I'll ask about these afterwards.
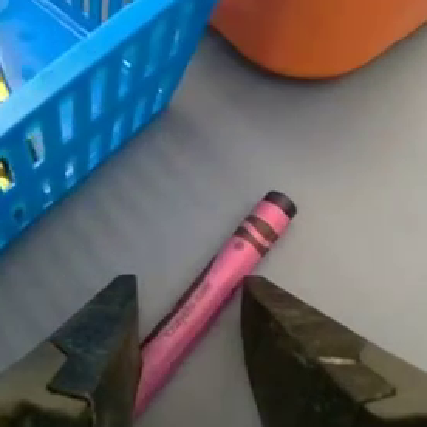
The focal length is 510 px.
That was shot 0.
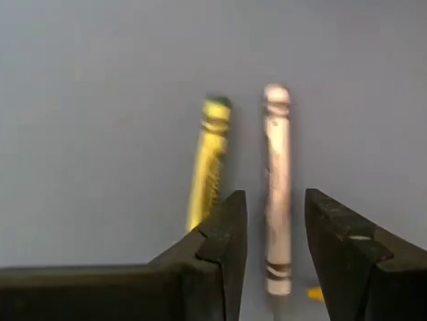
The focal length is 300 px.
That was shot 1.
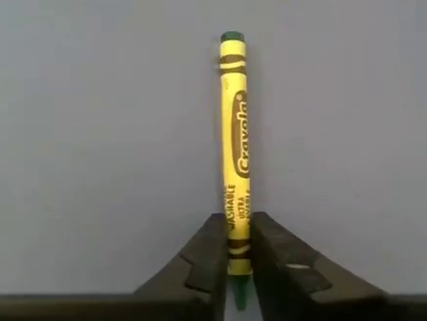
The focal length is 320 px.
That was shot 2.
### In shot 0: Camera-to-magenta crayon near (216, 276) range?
approximately 4.0 inches

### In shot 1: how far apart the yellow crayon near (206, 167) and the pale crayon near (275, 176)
approximately 1.0 inches

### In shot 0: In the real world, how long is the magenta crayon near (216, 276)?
approximately 1.9 inches

